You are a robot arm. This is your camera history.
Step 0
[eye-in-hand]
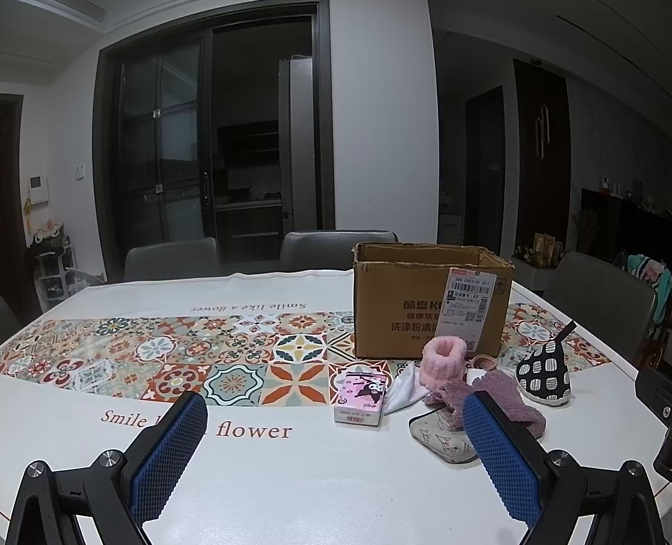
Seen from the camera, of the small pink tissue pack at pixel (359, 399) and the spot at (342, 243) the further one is the spot at (342, 243).
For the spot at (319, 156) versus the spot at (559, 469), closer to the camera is the spot at (559, 469).
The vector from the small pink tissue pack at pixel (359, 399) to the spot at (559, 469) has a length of 29 centimetres.
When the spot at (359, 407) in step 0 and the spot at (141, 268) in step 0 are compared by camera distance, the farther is the spot at (141, 268) in step 0.
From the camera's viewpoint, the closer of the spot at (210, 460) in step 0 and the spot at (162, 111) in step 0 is the spot at (210, 460) in step 0.
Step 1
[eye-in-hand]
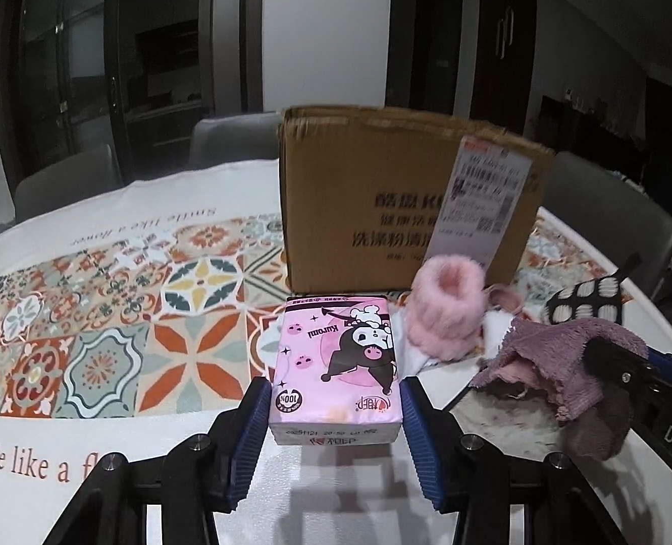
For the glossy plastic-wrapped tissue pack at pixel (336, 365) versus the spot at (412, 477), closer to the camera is the glossy plastic-wrapped tissue pack at pixel (336, 365).
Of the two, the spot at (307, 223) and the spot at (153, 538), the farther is the spot at (307, 223).
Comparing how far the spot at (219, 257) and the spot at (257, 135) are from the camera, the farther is the spot at (257, 135).
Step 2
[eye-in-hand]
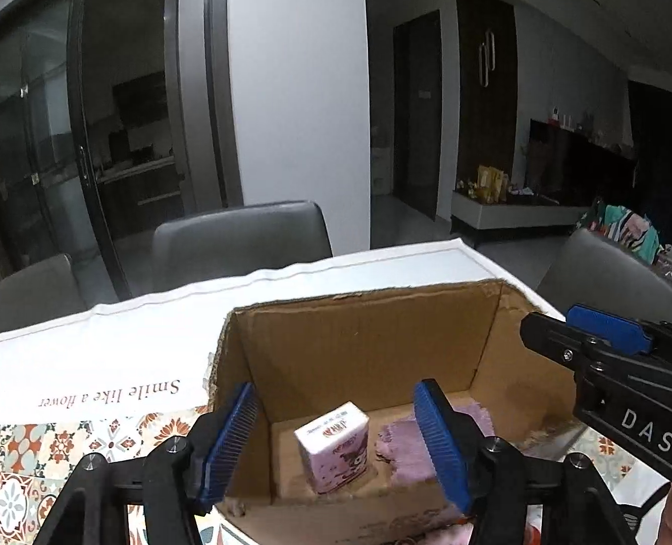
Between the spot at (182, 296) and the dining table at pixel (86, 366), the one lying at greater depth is the spot at (182, 296).
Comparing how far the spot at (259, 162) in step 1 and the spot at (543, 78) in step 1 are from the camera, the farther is the spot at (543, 78) in step 1.
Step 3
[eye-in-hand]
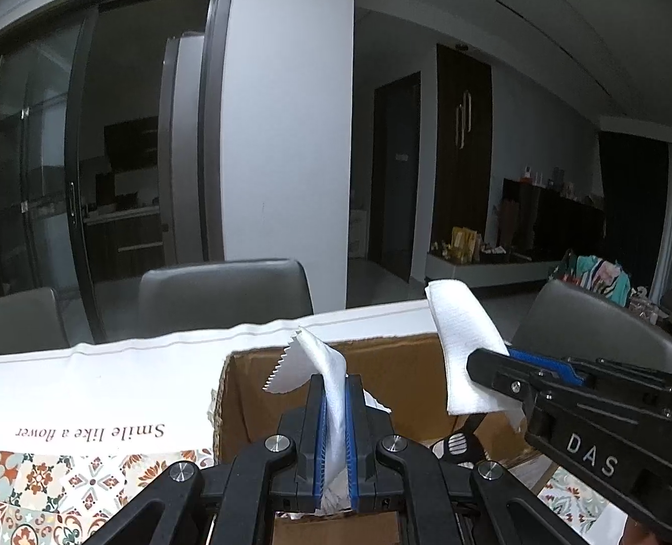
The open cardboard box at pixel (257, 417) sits 24 centimetres from the camera.
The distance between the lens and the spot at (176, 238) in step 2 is 56 centimetres.
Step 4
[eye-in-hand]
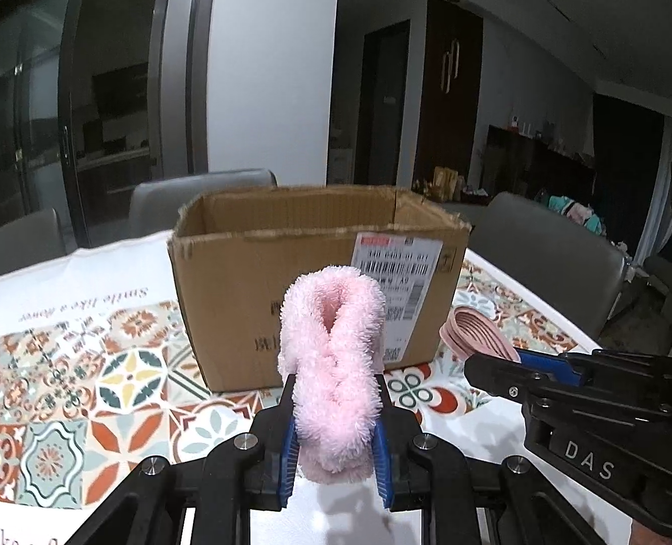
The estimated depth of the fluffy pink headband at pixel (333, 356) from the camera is 10 centimetres.
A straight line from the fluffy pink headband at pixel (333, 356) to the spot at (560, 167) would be 421 centimetres long.
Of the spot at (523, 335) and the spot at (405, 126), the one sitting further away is the spot at (405, 126).
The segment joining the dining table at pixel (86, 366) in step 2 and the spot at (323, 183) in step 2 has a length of 118 centimetres.
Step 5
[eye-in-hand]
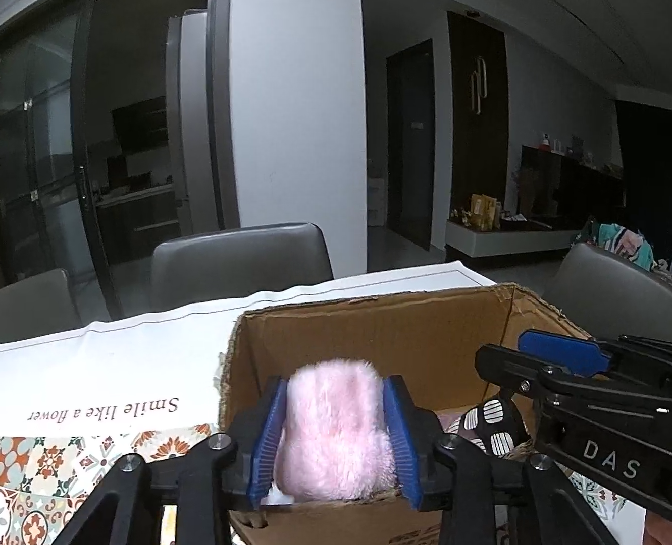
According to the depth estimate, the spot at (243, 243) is 59 centimetres from the camera.
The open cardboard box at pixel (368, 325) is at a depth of 22 centimetres.
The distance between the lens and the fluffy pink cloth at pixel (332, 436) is 10 centimetres.
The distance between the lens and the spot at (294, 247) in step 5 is 60 centimetres.
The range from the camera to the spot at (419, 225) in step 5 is 306 centimetres.
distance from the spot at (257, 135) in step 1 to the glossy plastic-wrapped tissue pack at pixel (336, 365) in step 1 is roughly 67 centimetres
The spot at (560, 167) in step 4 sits 296 centimetres from the camera.
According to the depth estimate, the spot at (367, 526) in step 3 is 10 centimetres from the camera.
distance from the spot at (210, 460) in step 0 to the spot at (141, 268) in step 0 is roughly 86 centimetres
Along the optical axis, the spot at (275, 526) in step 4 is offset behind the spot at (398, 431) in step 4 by 8 centimetres.
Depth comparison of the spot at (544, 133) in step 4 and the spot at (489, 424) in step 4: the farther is the spot at (544, 133) in step 4.
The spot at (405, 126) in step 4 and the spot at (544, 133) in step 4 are 189 centimetres apart.
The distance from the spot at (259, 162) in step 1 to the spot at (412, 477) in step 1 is 65 centimetres.
